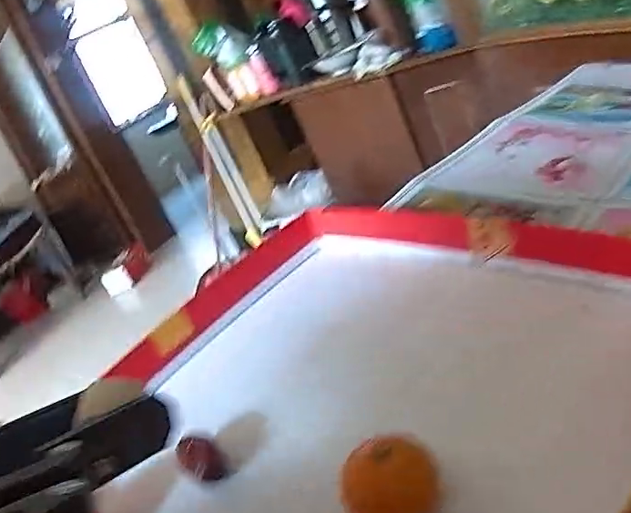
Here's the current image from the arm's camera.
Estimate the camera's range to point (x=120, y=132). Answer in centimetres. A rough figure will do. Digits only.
362
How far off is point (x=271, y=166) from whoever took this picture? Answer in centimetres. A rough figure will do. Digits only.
220
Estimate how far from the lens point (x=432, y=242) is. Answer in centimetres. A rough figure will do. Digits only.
31
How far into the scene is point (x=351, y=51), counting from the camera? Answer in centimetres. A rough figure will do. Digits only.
155
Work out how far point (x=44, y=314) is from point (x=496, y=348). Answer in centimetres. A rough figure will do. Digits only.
406
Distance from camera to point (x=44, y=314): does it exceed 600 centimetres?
Nope.
